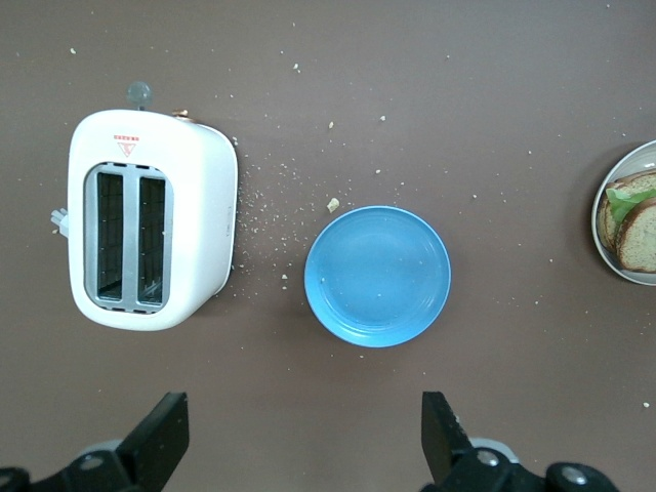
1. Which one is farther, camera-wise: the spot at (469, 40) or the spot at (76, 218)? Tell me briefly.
The spot at (469, 40) is the more distant one.
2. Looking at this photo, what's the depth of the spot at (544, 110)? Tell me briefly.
Looks like 52.4 cm.
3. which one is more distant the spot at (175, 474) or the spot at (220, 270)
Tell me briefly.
That's the spot at (175, 474).
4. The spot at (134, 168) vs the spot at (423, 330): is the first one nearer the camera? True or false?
True
